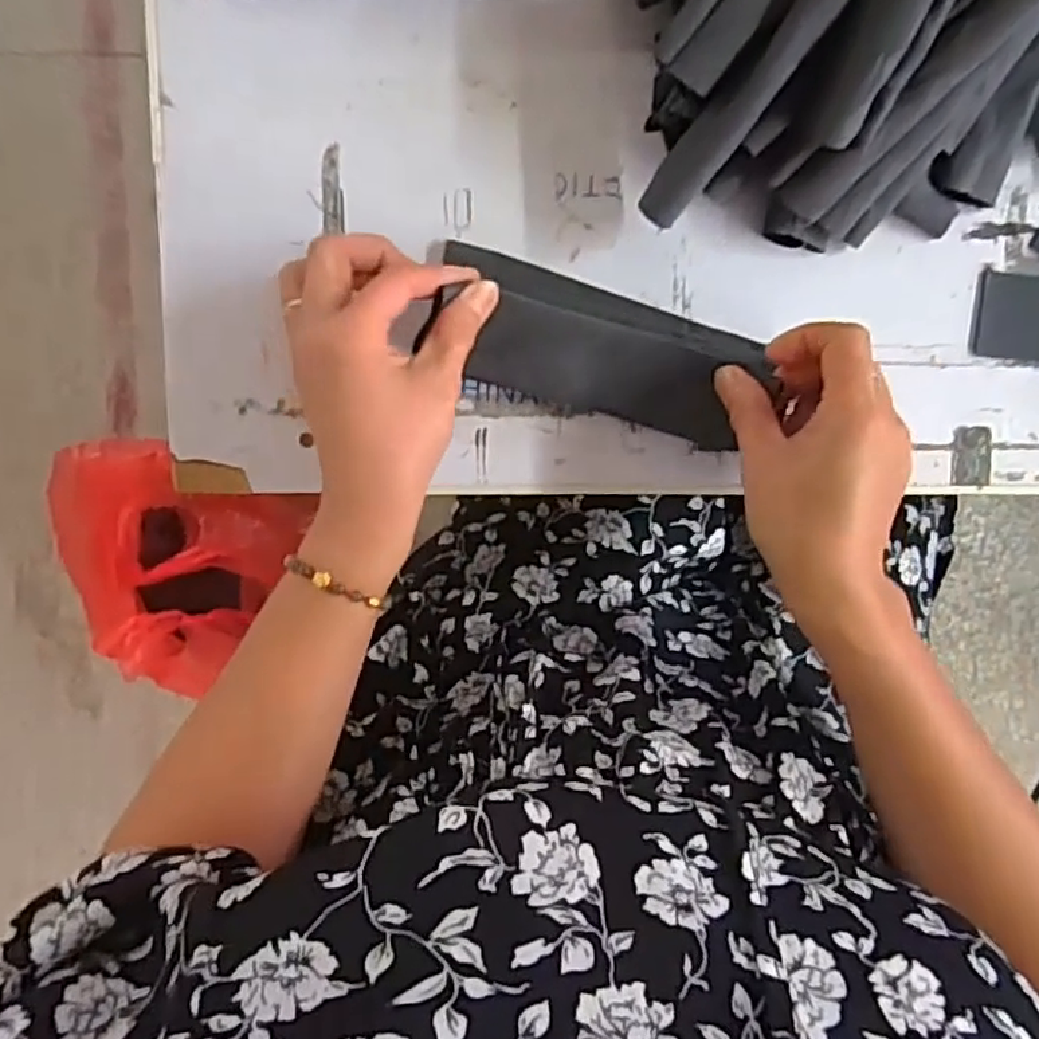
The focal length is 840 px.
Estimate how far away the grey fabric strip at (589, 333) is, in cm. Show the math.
Endpoints: (445, 263), (779, 381)
Actual size ≈ 18.4 cm
Apparent size = sqrt((779 - 445)^2 + (381 - 263)^2) = 354 px
Distance from the camera = focal length * actual size / apparent size = 840 * 18.4 / 354 = 43.7 cm
